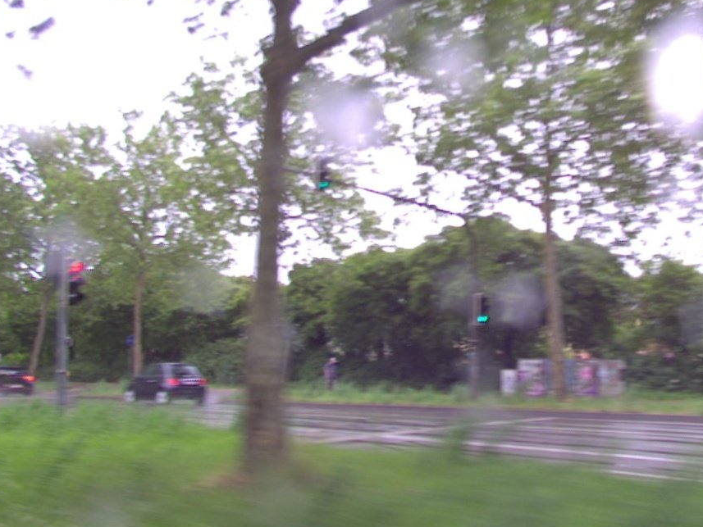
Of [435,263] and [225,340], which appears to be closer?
[435,263]

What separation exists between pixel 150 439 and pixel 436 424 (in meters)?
11.0

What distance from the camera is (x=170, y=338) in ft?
157

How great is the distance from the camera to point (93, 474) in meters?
9.42

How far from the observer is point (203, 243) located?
1317 inches

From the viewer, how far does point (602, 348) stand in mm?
29076

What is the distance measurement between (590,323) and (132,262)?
75.6 feet

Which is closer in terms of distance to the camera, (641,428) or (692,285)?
(641,428)

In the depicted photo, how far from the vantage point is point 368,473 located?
9.51m

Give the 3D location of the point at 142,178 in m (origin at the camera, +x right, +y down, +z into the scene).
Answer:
(-9.31, -3.69, 40.09)

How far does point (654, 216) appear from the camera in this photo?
73.2ft

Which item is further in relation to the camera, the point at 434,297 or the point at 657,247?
the point at 434,297

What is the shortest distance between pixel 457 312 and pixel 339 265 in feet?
23.1

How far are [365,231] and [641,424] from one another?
15.5m

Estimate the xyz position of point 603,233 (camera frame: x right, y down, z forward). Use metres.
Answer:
(7.24, -0.86, 22.92)

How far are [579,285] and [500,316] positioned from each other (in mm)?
3018

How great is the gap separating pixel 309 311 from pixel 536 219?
63.5ft

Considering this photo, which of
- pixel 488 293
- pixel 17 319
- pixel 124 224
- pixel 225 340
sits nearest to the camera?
pixel 488 293

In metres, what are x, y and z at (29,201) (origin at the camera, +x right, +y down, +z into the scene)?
(-16.17, -2.94, 45.83)

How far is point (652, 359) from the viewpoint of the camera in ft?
102

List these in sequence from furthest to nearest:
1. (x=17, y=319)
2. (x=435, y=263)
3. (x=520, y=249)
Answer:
(x=17, y=319) → (x=435, y=263) → (x=520, y=249)

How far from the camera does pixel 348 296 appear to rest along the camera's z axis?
33.1m

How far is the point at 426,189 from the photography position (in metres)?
26.1
